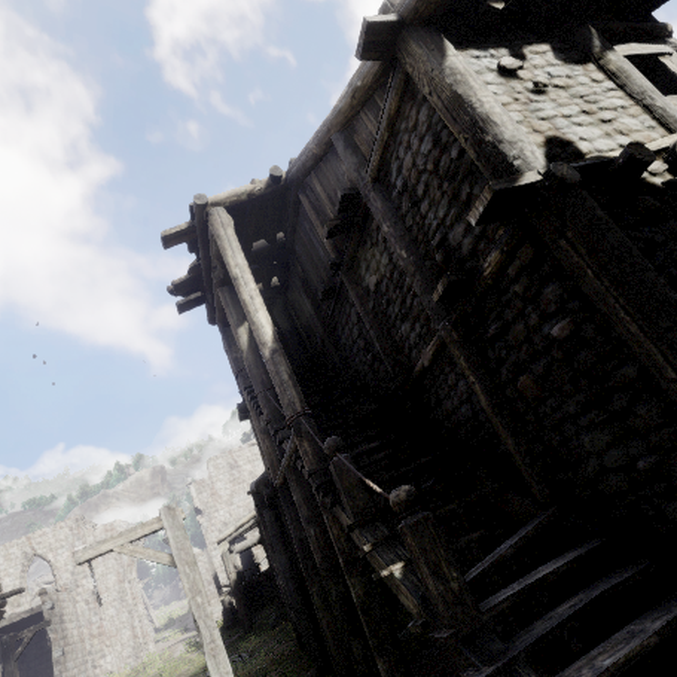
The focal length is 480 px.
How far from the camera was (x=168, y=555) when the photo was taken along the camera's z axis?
7443 mm

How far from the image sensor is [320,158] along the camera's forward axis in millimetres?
9627

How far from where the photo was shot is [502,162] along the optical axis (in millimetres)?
4803

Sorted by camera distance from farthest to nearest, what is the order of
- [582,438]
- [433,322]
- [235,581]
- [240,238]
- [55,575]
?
[55,575]
[235,581]
[240,238]
[433,322]
[582,438]

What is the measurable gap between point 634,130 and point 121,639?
126ft

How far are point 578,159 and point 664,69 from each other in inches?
155

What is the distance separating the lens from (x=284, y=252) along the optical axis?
13347 mm

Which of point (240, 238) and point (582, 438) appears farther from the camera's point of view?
point (240, 238)

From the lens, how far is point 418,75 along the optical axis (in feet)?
18.8

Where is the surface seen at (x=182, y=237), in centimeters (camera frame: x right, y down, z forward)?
(-350, -231, 1107)

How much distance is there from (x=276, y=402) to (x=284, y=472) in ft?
5.16

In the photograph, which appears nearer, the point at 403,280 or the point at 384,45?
the point at 384,45

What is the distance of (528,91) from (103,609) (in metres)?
37.9

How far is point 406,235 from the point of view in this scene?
7.28 metres

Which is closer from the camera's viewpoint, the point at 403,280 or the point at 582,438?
the point at 582,438

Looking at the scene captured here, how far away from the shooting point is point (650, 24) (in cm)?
736

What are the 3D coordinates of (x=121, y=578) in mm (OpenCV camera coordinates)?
(-14709, 16312, 33202)

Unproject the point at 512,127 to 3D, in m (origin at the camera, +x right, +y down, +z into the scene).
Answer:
(1.83, -2.21, 4.89)

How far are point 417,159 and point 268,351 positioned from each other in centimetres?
433

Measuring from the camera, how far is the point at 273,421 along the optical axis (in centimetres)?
1067

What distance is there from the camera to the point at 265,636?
72.8 feet

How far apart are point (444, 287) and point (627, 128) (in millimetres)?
2882

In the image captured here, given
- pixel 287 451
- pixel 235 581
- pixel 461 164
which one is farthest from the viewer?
pixel 235 581
